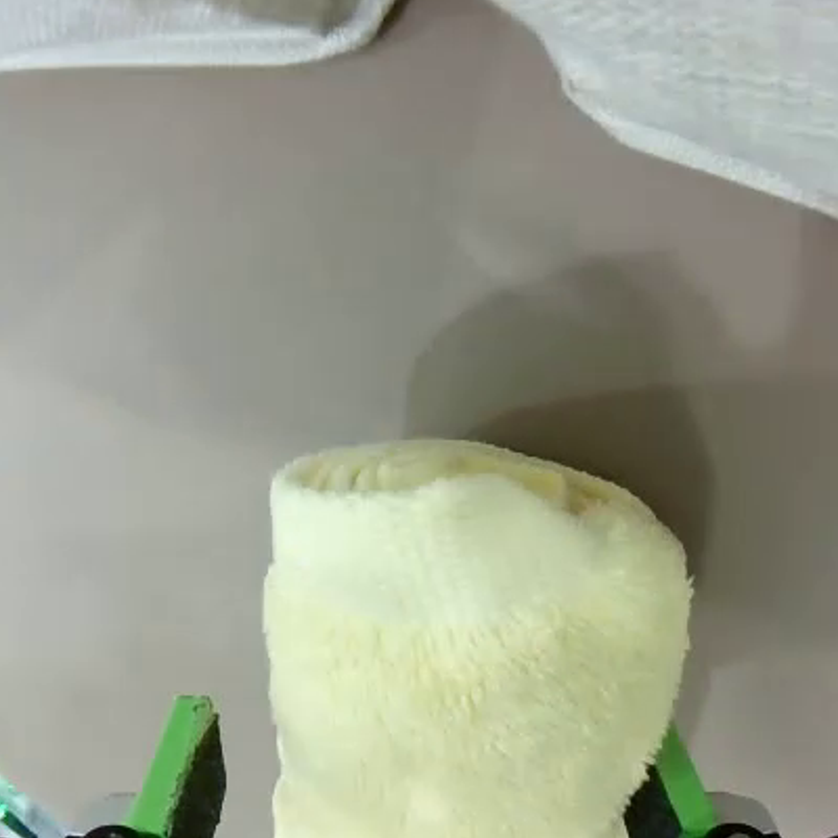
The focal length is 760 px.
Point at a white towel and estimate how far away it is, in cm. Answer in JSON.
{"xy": [478, 604], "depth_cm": 10.4}
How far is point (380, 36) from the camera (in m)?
0.136
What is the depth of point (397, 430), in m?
0.167
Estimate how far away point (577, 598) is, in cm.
10.8
